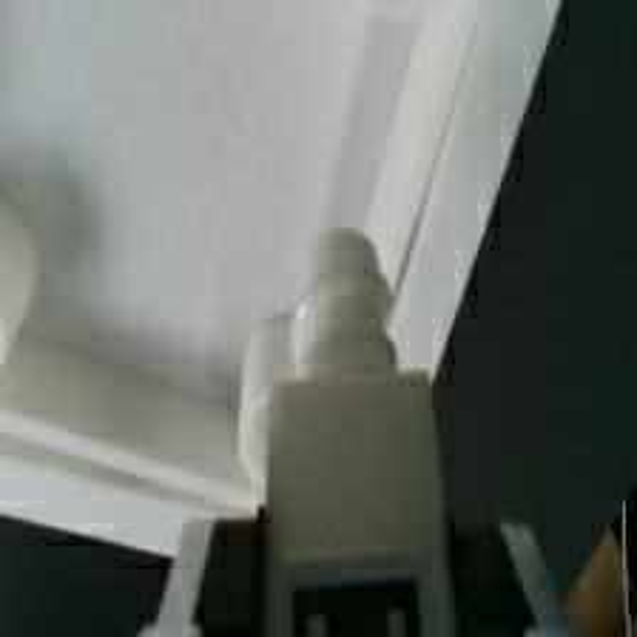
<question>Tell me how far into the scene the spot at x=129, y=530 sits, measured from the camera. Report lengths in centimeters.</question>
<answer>18.1</answer>
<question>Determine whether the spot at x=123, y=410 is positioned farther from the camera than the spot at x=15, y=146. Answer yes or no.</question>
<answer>Yes.</answer>
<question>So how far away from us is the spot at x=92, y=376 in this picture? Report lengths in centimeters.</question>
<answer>17.7</answer>
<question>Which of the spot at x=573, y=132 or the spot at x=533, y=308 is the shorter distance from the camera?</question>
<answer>spot at x=573, y=132</answer>
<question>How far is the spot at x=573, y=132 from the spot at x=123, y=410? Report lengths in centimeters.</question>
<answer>18.1</answer>
